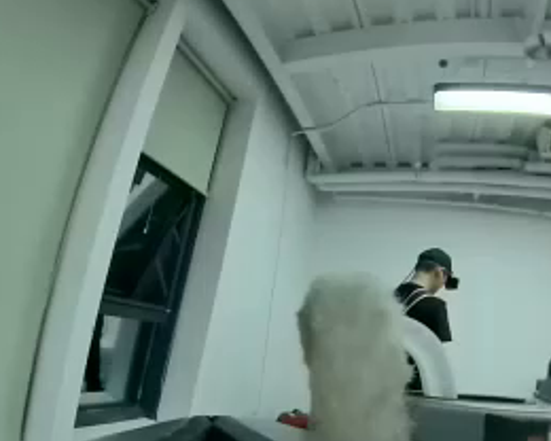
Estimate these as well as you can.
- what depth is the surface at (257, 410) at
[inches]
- Around 90.9in
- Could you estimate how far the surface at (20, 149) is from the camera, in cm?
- Around 91.6cm
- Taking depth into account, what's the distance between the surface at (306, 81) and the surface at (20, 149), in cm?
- Around 203.4cm
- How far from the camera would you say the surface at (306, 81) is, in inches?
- Around 95.1in
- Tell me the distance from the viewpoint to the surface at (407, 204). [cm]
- Around 313.9cm
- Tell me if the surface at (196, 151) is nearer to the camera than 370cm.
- Yes
